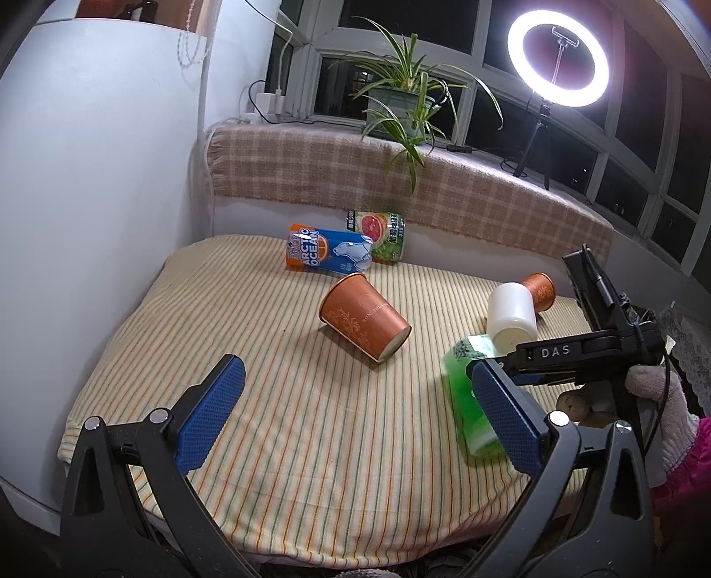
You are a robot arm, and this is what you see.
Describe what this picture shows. Several cups, cans and bottles lie on a striped cloth in front of a windowsill with a potted plant and a ring light, while grippers reach in from the edges of the view.
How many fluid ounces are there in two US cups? Two US cups hold 16 US fluid ounces.
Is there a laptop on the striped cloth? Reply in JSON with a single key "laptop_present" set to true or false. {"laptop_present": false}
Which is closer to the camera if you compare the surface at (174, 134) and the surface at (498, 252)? The surface at (174, 134)
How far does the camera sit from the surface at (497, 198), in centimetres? 43.8 cm
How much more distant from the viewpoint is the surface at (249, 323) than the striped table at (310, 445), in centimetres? 9.9 cm
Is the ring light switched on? Yes, it's on.
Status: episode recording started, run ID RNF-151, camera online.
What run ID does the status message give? RNF-151
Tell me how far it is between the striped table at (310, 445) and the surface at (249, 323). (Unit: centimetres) 16.1 cm
